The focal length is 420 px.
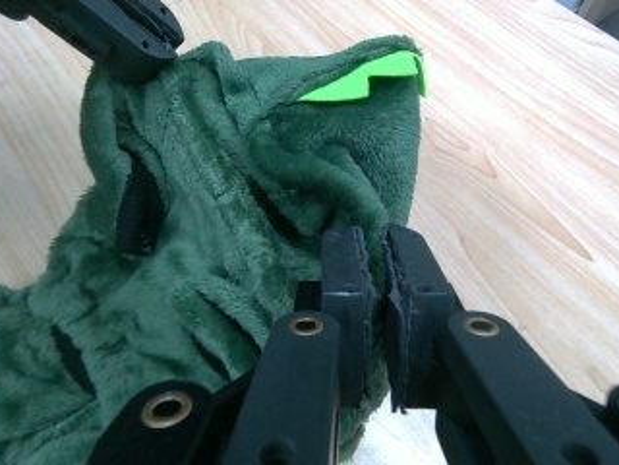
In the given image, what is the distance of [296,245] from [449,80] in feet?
0.741

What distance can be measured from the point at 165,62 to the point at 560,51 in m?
0.301

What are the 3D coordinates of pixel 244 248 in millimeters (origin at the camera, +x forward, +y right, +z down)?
(122, -18, 5)

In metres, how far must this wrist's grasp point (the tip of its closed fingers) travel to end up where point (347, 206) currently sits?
0.015

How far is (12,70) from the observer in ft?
0.968

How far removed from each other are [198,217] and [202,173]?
0.049 ft

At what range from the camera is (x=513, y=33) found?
1.052ft

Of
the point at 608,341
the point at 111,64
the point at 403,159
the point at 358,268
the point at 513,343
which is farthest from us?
the point at 608,341

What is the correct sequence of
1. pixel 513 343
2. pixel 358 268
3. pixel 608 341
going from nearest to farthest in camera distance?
pixel 513 343, pixel 358 268, pixel 608 341

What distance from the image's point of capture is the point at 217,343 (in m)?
0.113

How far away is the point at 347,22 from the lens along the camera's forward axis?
324 millimetres

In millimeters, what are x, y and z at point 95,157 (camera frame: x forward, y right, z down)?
(165, -81, -29)

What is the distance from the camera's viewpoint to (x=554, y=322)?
21.0 centimetres

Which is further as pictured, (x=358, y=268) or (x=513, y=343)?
(x=358, y=268)

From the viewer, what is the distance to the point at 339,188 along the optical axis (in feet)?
0.368

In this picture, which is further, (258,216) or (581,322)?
(581,322)

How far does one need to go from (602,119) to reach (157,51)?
0.287m

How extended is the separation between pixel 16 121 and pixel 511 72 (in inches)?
13.23

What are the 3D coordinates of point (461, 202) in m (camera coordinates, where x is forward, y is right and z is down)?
(0.244, 0.090, -0.018)

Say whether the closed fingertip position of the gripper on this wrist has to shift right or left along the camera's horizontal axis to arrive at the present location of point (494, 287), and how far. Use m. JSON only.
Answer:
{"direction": "right", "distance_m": 0.083}

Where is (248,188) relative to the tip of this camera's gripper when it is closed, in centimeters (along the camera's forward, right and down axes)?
(2.4, -3.5, -2.0)

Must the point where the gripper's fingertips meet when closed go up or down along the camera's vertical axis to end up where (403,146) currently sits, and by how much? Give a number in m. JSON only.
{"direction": "up", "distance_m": 0.032}

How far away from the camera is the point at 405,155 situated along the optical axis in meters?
0.126

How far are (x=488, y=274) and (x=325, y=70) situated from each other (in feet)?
0.486

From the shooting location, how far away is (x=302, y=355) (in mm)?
64

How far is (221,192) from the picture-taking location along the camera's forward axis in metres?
0.133
